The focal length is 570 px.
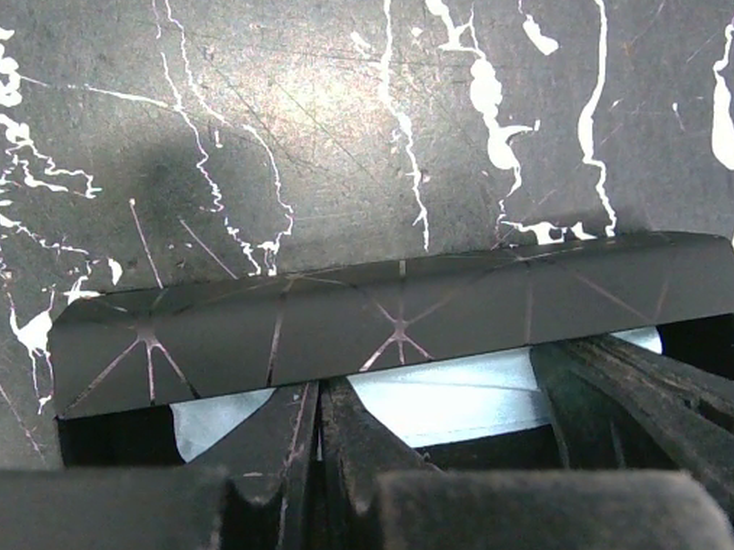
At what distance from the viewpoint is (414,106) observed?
0.480 feet

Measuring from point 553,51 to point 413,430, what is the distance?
0.107 meters

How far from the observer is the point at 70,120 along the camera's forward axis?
0.414ft

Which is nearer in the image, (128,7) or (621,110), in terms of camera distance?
(128,7)

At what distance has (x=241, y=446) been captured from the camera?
85mm

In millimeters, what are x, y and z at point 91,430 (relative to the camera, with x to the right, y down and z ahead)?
(-63, 36, 124)

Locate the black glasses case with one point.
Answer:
(394,319)

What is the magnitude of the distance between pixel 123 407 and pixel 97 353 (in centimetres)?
1.2

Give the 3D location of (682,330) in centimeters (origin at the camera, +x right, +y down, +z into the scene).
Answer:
(8.4, 1.5, 15.7)

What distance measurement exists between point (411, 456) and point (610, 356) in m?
0.077

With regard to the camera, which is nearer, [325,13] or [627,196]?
[325,13]

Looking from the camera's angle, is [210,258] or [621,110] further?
[621,110]

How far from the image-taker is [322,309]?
0.119 m

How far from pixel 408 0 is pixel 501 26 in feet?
0.083

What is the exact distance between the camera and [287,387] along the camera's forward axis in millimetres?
117

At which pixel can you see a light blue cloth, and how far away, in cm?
[482,391], 15.5 cm

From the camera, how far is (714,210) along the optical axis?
0.573 ft

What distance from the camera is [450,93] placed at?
14.8 centimetres

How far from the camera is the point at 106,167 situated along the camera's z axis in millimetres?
130
